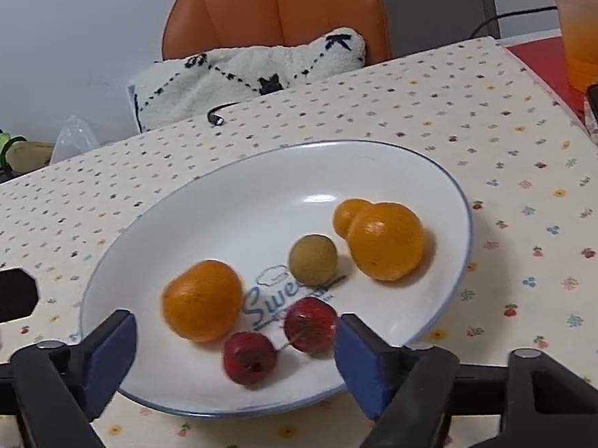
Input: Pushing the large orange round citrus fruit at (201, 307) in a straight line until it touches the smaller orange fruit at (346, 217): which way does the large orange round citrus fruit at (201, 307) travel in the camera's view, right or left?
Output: right
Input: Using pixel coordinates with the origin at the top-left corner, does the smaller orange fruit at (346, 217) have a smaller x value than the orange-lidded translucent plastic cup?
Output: yes
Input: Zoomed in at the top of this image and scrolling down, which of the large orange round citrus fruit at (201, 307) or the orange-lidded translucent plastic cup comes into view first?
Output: the orange-lidded translucent plastic cup
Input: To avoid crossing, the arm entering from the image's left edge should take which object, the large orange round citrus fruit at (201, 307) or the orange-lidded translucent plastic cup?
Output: the large orange round citrus fruit
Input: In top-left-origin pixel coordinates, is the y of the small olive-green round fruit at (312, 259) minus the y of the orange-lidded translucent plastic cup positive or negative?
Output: positive
